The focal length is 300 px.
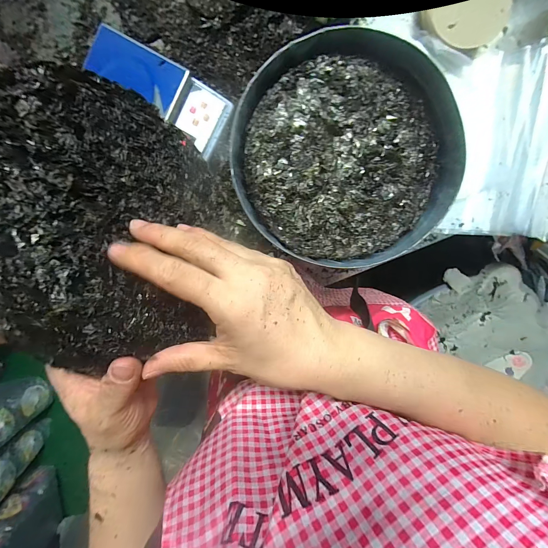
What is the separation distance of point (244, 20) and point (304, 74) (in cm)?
50.0

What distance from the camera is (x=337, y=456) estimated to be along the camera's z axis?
0.622ft

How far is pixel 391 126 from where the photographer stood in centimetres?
31.4

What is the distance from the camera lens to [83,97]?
0.667ft

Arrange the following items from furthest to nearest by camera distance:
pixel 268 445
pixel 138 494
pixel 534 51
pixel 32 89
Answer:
pixel 534 51 → pixel 138 494 → pixel 268 445 → pixel 32 89

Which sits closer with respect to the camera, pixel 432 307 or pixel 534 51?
pixel 534 51

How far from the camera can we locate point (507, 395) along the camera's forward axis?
21.8 centimetres

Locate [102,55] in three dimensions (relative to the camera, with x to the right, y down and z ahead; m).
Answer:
(-0.345, -0.439, 0.597)

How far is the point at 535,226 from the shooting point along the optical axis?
64.4cm

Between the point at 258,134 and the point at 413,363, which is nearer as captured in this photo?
the point at 413,363

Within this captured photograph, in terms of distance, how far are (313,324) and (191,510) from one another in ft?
0.499

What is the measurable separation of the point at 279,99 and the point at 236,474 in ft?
1.089

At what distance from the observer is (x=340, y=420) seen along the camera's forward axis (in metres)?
0.204

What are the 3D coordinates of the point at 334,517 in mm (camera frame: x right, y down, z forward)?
(34, 135, 165)

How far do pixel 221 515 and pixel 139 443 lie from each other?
0.111 meters

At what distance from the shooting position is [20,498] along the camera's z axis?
131.9 centimetres

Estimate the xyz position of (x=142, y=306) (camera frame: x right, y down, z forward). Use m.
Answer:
(-0.090, 0.022, 0.203)

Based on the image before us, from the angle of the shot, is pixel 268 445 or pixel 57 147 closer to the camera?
pixel 57 147

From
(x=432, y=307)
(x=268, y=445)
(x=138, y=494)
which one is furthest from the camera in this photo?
(x=432, y=307)

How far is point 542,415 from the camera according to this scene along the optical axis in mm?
216

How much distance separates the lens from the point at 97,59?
23.66 inches

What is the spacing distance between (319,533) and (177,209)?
0.243 meters
